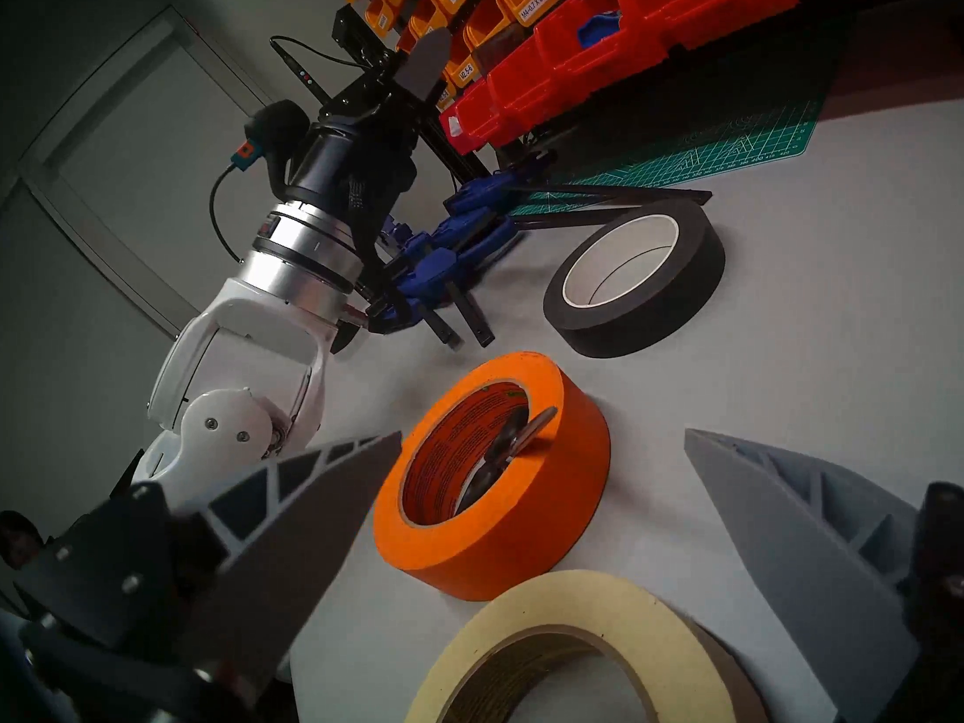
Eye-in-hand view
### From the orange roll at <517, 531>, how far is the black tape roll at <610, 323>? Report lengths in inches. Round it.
I get 4 inches.

